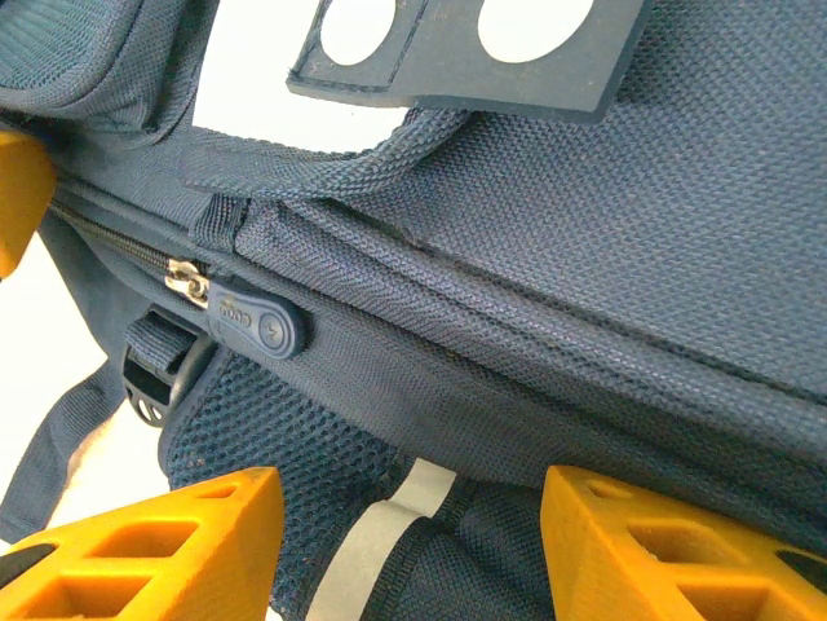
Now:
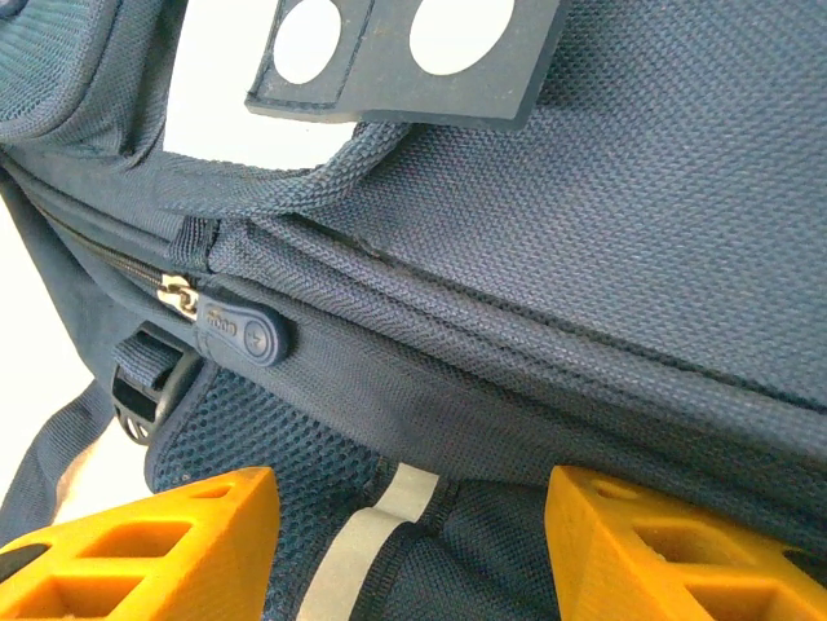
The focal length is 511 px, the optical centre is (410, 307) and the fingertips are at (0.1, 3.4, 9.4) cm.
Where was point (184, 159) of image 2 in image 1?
[216, 136]
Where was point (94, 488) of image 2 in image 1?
[107, 467]
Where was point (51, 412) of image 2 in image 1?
[65, 389]
